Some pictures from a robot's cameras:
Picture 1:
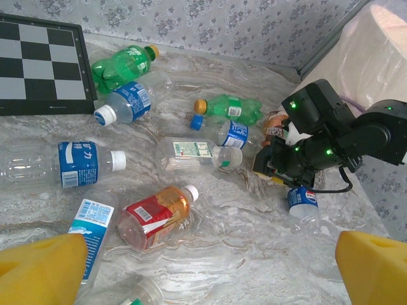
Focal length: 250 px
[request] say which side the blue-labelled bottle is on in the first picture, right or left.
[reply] Left.
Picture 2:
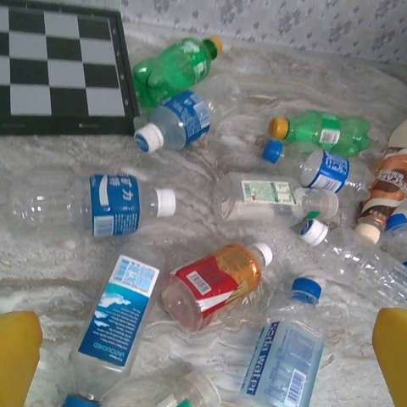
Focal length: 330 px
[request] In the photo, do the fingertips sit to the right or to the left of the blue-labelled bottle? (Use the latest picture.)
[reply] Left.
